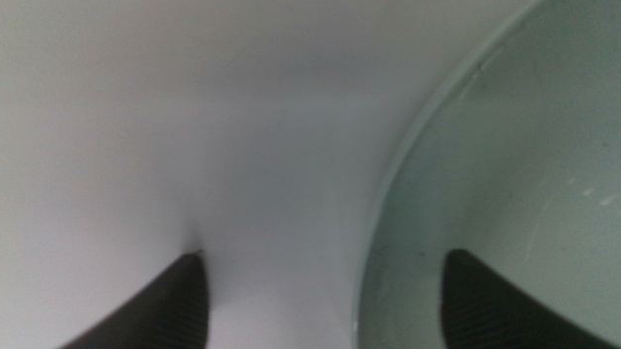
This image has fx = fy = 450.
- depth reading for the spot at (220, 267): 114 millimetres.
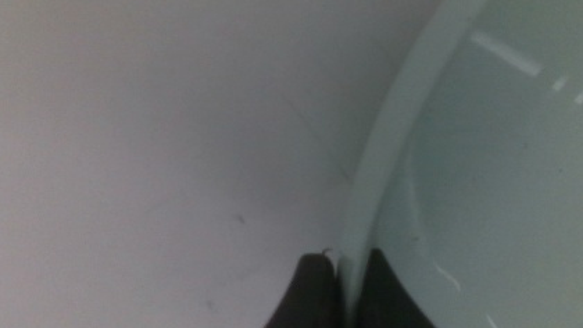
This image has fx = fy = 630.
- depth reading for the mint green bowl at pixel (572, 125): 135 millimetres.
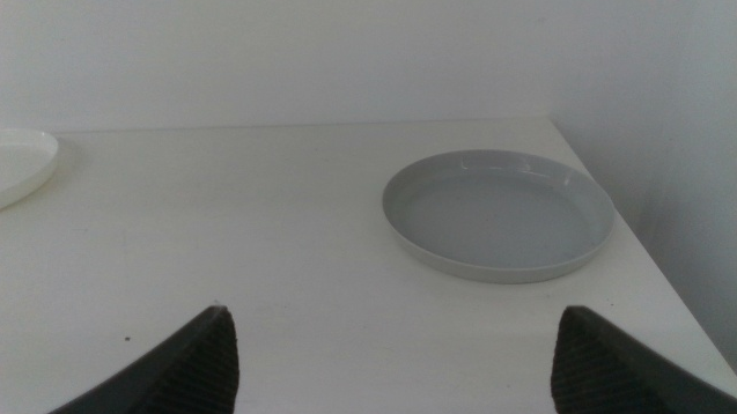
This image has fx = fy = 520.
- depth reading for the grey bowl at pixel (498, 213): 443 millimetres.
